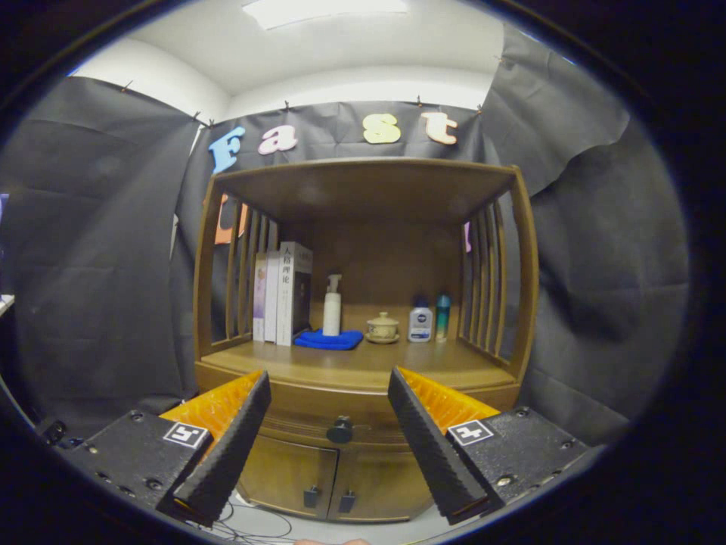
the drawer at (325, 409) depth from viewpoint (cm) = 30
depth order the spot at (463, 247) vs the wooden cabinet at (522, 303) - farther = spot at (463, 247)
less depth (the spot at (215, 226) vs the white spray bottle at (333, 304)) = spot at (215, 226)
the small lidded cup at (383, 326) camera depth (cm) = 57
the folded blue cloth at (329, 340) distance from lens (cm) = 52
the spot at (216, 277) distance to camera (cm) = 97
